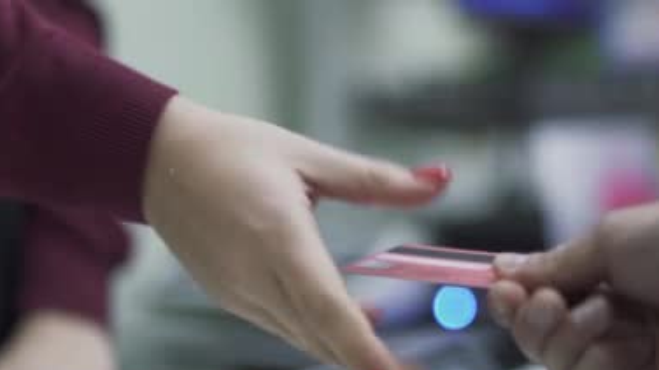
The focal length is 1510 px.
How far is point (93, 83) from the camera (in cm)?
77.5
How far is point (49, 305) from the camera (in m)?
1.17
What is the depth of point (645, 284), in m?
0.67
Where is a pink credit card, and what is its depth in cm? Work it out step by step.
Location: (430, 265)
Edge pixels: (344, 267), (493, 269)
Span in the image = √((493 - 344)² + (269 - 267)²) = 149 px
True span ≈ 7.3 cm
Distance from the camera = focal length × true span / span in the image = 1510 × 7.3 / 149 = 74.0 cm
